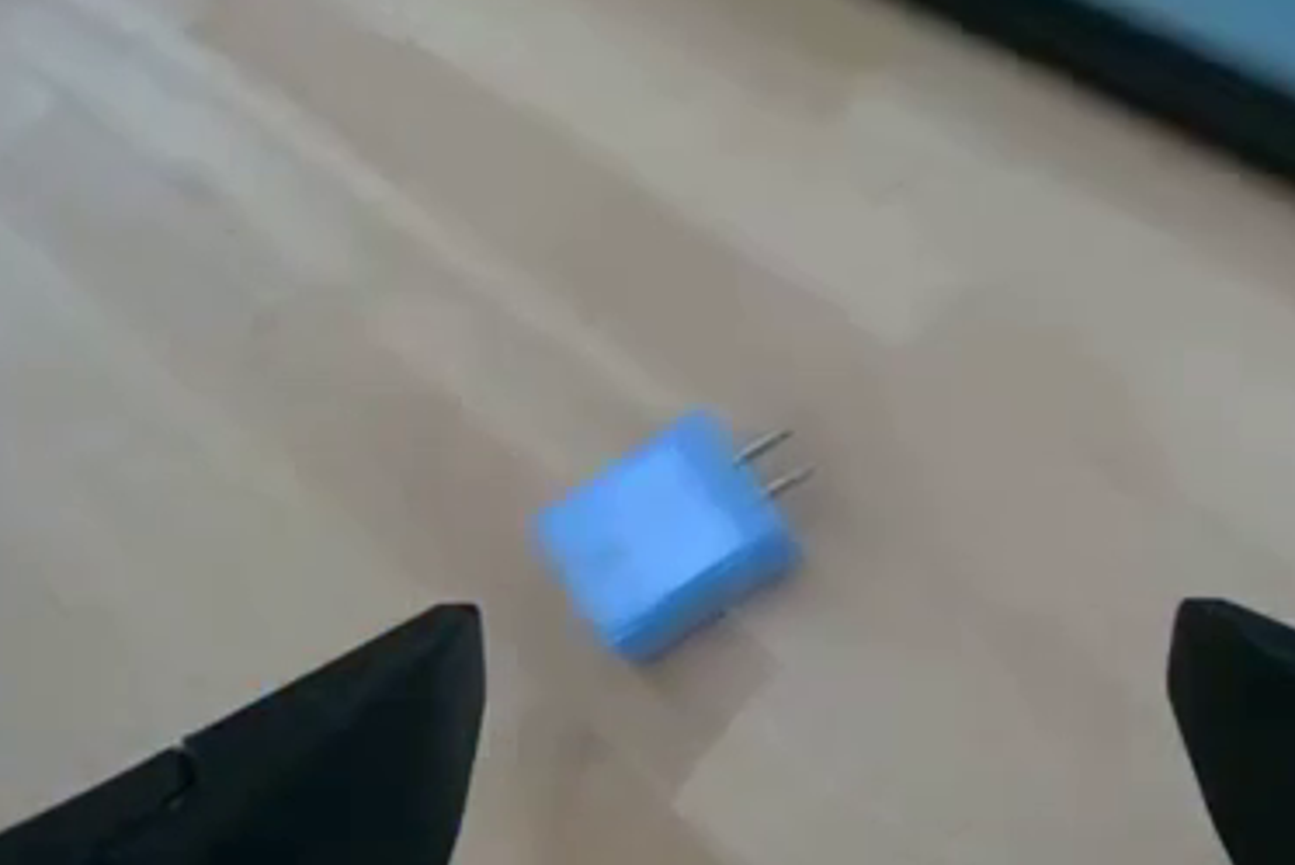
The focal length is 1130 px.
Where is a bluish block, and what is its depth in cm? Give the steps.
Pixel: (664, 536)
Endpoints: (575, 600), (754, 481)
Size in pixels = sqrt((754 - 575)**2 + (600 - 481)**2) = 215 px
Actual size ~ 5.5 cm
Distance = focal length * actual size / size in pixels = 1130 * 5.5 / 215 = 28.9 cm
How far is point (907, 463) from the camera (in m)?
0.314
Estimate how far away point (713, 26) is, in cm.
38.5
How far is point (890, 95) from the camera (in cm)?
36.0
